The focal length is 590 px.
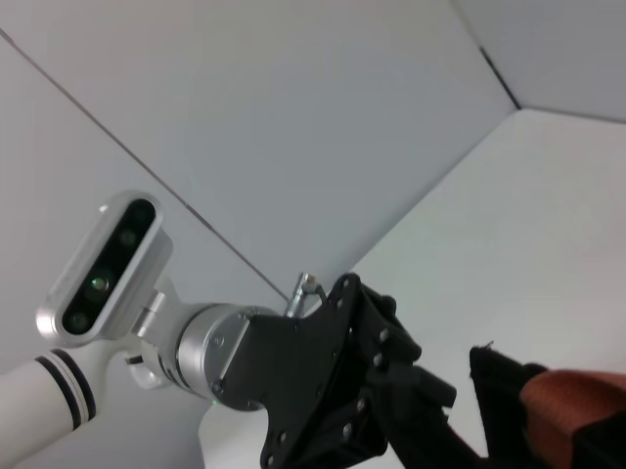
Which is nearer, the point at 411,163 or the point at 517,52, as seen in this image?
the point at 517,52

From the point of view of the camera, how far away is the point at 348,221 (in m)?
0.795

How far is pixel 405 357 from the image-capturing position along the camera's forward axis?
211mm

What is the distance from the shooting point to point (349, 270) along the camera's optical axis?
0.819 meters

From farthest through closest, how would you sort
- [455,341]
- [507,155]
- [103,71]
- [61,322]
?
[507,155], [103,71], [455,341], [61,322]

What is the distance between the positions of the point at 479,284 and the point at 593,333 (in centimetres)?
14.0

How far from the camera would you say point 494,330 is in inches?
21.46

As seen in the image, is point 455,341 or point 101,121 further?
point 101,121

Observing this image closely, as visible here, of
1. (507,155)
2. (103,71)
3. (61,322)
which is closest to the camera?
(61,322)

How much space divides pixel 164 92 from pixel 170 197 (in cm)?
12.3

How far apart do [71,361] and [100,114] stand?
1.115 ft

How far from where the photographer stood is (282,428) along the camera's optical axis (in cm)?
23.1

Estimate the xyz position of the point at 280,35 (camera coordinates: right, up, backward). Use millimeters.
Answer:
(-46, 232, -689)

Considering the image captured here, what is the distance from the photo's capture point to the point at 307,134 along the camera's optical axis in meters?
0.737

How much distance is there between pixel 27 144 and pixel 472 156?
1.756 feet

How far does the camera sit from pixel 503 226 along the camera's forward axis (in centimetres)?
64.3

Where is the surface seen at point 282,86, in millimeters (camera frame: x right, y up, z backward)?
(-45, 179, -708)

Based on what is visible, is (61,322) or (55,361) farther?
(55,361)

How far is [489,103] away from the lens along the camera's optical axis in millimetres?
804

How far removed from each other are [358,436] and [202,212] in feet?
1.828

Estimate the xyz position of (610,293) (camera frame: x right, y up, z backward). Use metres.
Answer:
(0.238, -0.047, -0.490)

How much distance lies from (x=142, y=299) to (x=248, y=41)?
42.9 cm

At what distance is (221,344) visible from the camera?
1.010ft
